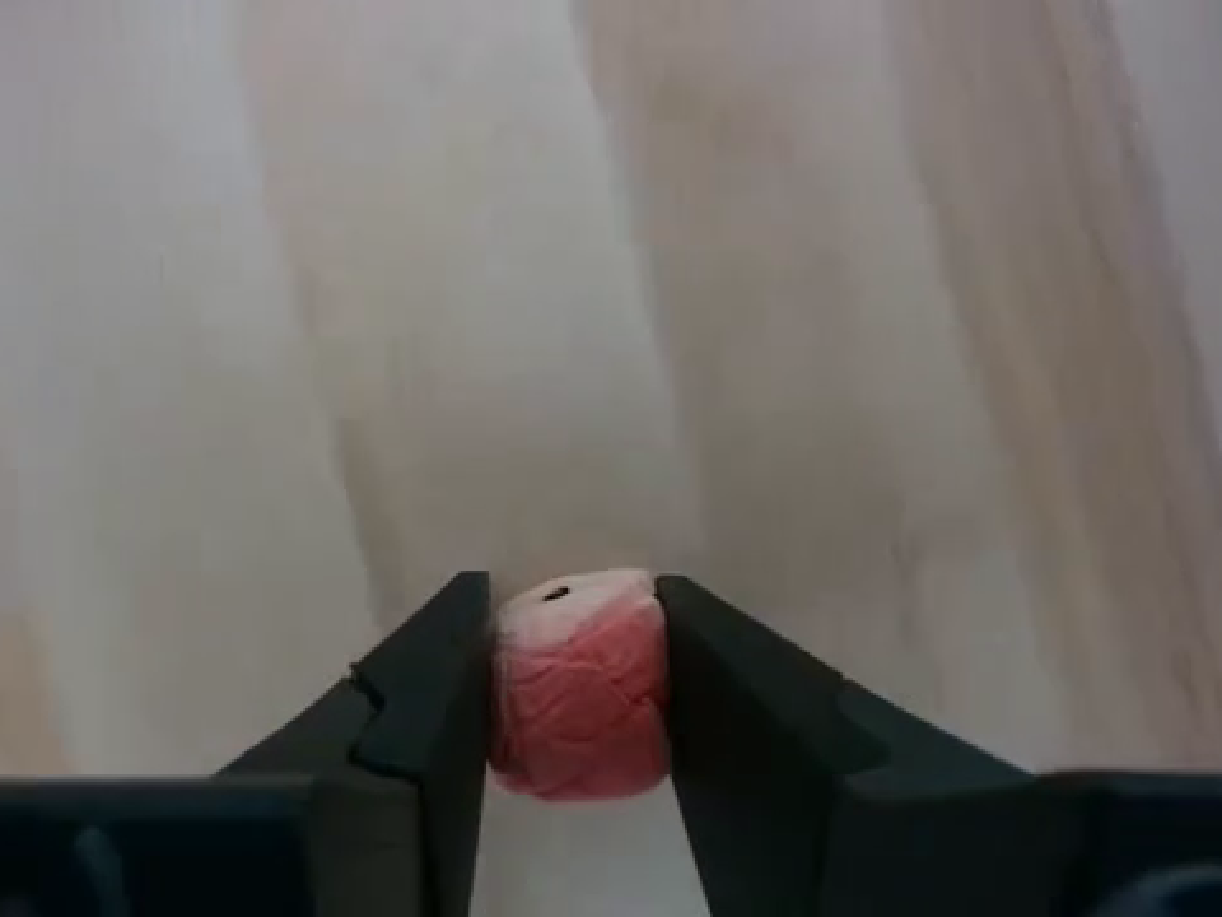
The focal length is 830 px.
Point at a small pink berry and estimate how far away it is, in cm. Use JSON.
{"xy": [576, 689], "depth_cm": 9.3}
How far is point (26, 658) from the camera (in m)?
0.140
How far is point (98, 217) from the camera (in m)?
0.145
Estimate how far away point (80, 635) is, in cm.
14.1
